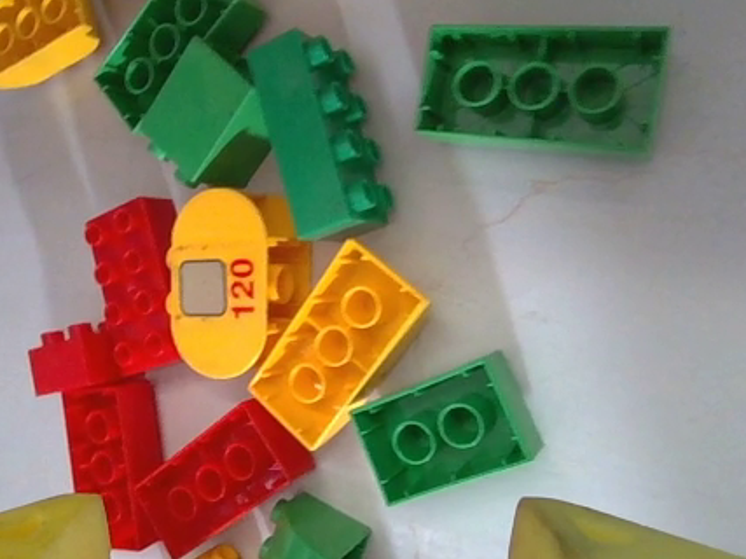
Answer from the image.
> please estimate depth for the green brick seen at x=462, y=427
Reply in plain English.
Along the camera's viewing axis, the green brick seen at x=462, y=427 is 8.2 inches out.
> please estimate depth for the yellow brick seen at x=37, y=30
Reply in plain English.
Along the camera's viewing axis, the yellow brick seen at x=37, y=30 is 11.0 inches out.
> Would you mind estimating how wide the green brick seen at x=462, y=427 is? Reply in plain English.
To grasp the green brick seen at x=462, y=427, the gripper must open about 1.2 inches.
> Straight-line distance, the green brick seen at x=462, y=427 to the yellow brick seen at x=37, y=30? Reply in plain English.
Going straight from the green brick seen at x=462, y=427 to the yellow brick seen at x=37, y=30 covers 8.9 inches.
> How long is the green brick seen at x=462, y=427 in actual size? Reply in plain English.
Tip to tip, the green brick seen at x=462, y=427 measures about 1.9 inches.
